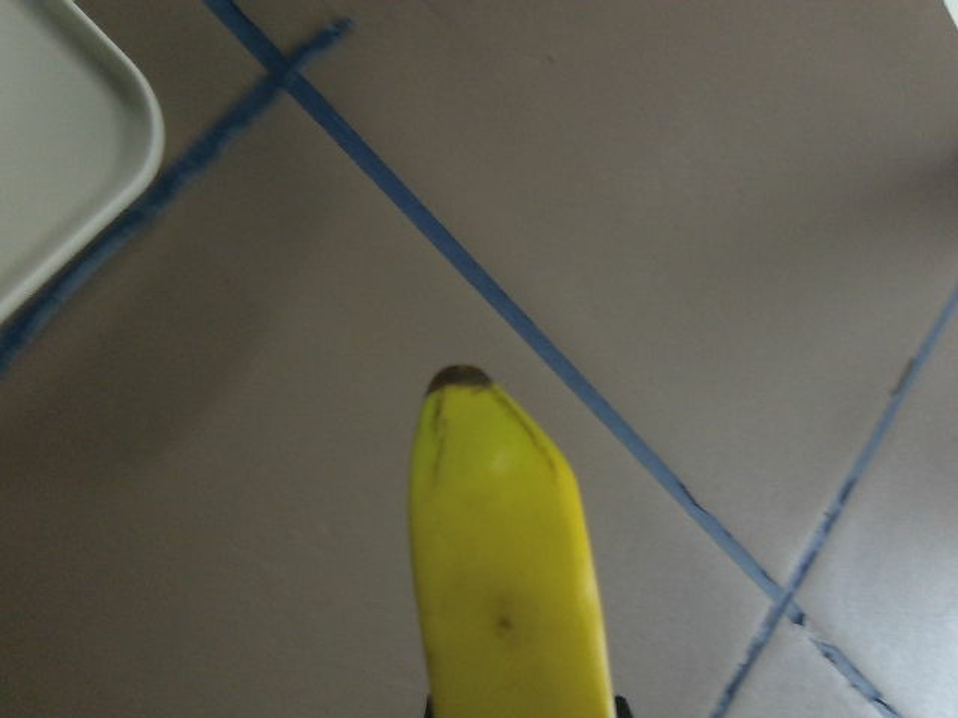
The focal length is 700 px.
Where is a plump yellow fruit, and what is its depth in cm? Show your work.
Position in the image: (506, 591)
Opposite edges: (414, 558), (587, 534)
Size in the image = √((587 − 414)² + (558 − 534)²) = 175 px
Real size ≈ 3.3 cm
Depth = focal length × real size / size in the image = 700 × 3.3 / 175 = 13.2 cm
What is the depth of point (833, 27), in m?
0.408
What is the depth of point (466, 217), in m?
0.322
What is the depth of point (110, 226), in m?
0.265
